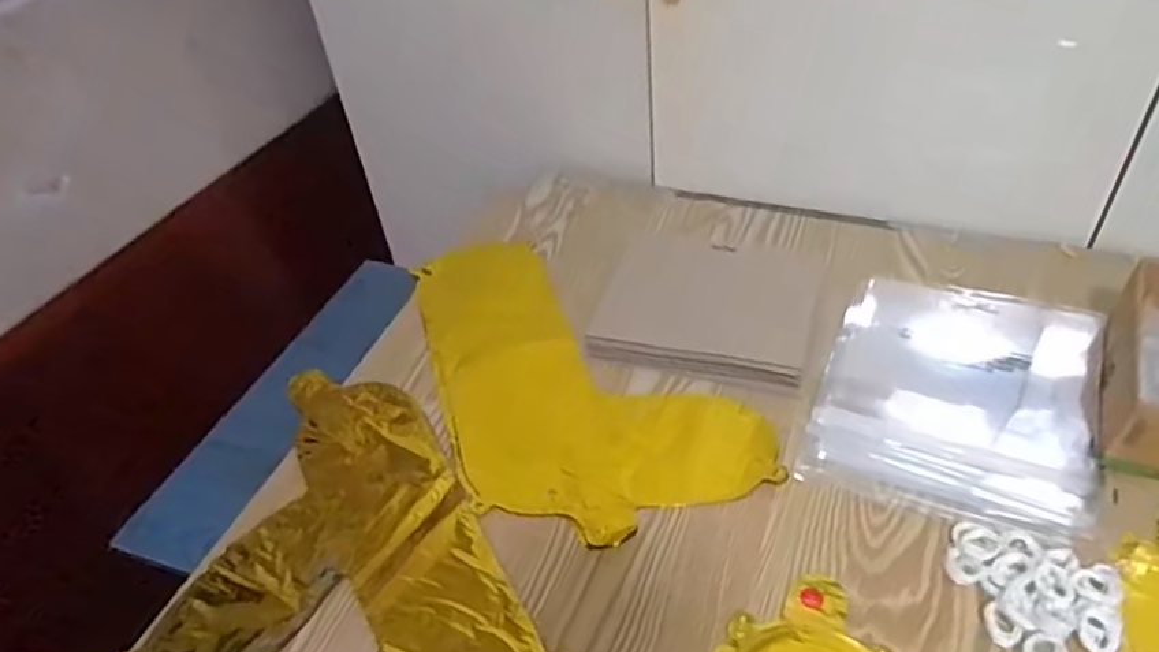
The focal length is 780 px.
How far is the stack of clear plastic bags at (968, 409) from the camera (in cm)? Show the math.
Endpoints: (811, 408), (1101, 477)
True size ≈ 25.0 cm
Apparent size = sqrt((1101 - 811)^2 + (477 - 408)^2) = 298 px
Distance from the camera = focal length * true size / apparent size = 780 * 25.0 / 298 = 65.4 cm
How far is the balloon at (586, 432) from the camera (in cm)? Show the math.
Endpoints: (426, 263), (746, 495)
True size ≈ 34.9 cm
Apparent size = sqrt((746 - 426)^2 + (495 - 263)^2) = 395 px
Distance from the camera = focal length * true size / apparent size = 780 * 34.9 / 395 = 68.9 cm
